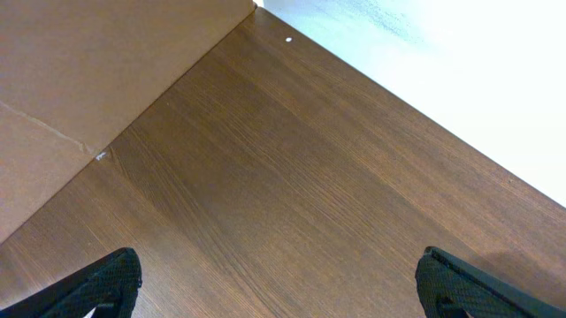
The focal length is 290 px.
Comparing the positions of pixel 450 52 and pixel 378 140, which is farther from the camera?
pixel 378 140

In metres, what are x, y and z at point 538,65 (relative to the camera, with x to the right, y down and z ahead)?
(0.286, -0.106, 0.321)

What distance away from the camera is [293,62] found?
55.2 cm

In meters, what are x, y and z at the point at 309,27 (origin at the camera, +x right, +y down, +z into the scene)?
(0.049, -0.252, 0.544)

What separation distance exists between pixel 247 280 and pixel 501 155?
0.451 m

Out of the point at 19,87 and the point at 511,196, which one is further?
the point at 511,196

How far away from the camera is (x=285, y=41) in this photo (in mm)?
568

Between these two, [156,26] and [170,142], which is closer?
[156,26]

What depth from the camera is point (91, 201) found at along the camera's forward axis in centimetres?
48.0

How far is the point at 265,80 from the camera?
1.775 feet

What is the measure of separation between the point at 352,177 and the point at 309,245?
131 millimetres

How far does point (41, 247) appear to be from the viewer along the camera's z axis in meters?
0.459

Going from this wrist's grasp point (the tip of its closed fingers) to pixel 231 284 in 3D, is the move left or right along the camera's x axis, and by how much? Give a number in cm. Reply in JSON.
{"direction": "left", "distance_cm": 7.9}

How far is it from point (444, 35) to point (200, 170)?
41.3 centimetres

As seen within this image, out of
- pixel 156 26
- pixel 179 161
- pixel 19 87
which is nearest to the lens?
pixel 19 87

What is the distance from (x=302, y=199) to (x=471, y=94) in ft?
0.962

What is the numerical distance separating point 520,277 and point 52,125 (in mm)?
722

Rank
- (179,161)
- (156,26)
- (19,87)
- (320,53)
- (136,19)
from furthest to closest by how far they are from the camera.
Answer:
(320,53), (179,161), (156,26), (136,19), (19,87)

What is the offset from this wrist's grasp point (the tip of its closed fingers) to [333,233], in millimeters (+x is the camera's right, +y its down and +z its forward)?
(79, 82, 355)

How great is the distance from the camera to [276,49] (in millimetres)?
562

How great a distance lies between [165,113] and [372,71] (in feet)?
1.265

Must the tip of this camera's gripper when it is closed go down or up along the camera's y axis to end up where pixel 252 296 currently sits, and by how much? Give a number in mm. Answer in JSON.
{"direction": "down", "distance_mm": 170}

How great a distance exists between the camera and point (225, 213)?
46.6 centimetres

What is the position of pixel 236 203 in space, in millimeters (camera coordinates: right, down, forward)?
(-78, 72, 471)

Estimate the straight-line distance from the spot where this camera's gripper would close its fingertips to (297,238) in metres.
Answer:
0.366

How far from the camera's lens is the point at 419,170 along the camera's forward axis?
47.8 centimetres

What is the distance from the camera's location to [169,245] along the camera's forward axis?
0.454m
